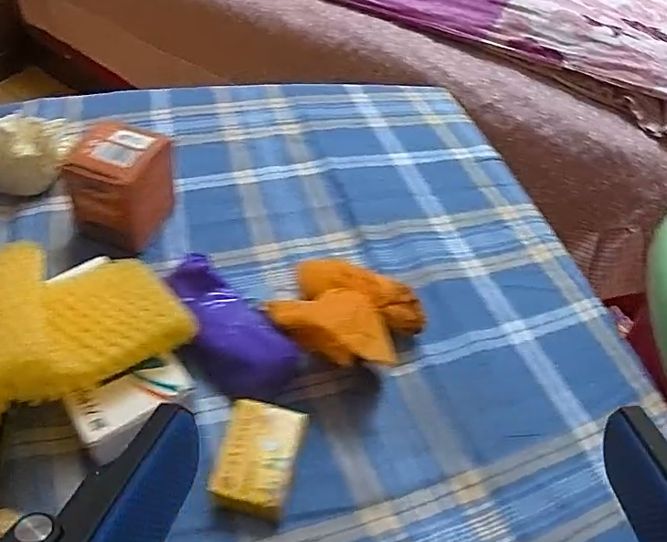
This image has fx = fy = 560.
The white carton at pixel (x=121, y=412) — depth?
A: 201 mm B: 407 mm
A
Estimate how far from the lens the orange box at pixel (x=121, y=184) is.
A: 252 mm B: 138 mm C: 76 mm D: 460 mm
A
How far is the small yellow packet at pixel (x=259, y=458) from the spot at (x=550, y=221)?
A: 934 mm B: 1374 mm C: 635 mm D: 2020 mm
C
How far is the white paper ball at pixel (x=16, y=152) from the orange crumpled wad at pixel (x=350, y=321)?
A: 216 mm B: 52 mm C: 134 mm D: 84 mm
A
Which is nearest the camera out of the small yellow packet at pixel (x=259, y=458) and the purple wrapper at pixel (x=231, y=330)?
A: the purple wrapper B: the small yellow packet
B
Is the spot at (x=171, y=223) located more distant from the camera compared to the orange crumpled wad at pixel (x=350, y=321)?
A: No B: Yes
B
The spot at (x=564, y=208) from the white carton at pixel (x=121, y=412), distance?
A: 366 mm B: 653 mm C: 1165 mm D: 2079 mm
B
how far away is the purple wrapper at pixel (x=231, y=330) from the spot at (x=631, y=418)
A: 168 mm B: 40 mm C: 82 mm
A
